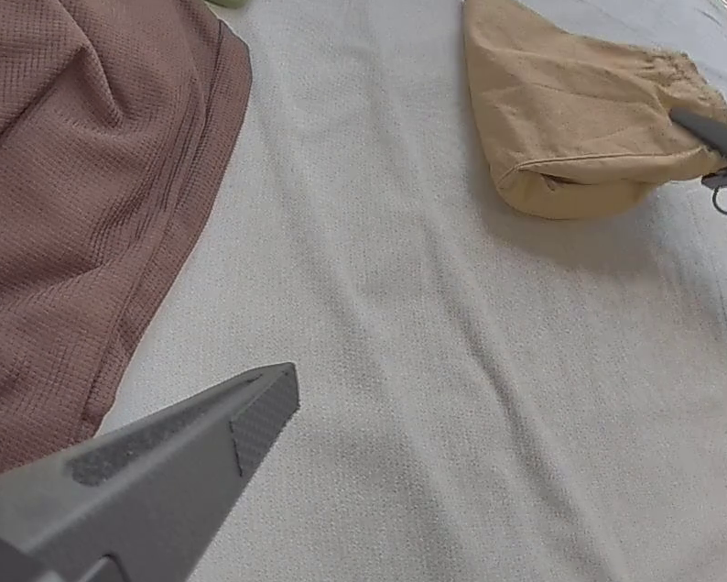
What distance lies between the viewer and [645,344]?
0.355 meters

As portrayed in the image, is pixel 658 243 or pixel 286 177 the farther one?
pixel 658 243

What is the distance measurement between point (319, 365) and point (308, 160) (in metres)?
0.122

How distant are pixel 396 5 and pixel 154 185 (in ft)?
0.883

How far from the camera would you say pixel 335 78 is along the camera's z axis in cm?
32.2

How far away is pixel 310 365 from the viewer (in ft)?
0.840

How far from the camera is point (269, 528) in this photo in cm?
22.3

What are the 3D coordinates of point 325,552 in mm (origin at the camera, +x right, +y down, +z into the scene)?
(-23, 122, 228)

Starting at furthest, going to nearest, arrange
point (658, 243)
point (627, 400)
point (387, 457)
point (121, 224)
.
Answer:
1. point (658, 243)
2. point (627, 400)
3. point (387, 457)
4. point (121, 224)

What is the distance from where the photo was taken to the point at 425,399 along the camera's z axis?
0.898 feet

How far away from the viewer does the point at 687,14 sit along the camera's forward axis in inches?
31.15

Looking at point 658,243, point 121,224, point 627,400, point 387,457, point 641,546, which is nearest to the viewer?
point 121,224

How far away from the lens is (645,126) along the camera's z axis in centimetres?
34.5

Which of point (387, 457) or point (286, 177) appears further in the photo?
point (286, 177)

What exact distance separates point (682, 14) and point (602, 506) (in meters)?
1.057

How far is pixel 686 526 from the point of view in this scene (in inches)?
11.93

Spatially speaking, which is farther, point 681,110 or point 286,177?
point 681,110

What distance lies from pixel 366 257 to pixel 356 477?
121mm

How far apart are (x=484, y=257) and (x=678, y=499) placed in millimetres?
237

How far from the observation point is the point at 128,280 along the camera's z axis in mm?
215

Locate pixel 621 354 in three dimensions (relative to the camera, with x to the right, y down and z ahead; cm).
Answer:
(19.3, 5.9, 34.2)

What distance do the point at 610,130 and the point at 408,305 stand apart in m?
0.226

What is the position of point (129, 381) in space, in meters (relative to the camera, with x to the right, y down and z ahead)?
(-0.105, 0.044, 0.221)
